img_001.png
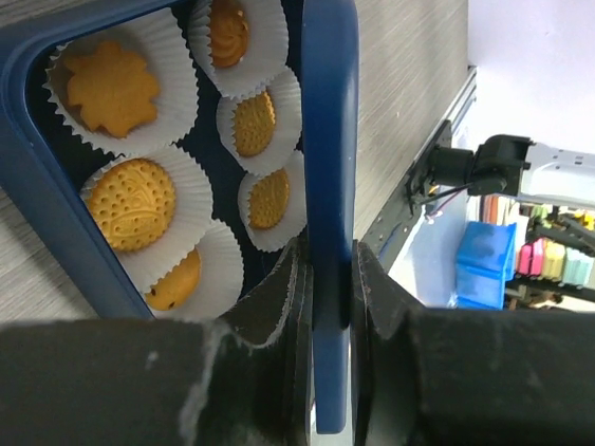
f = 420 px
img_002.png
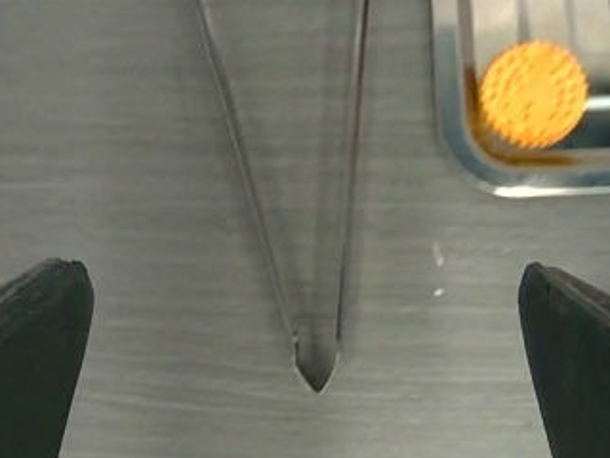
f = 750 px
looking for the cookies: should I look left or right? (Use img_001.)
left
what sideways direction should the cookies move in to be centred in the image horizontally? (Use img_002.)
left
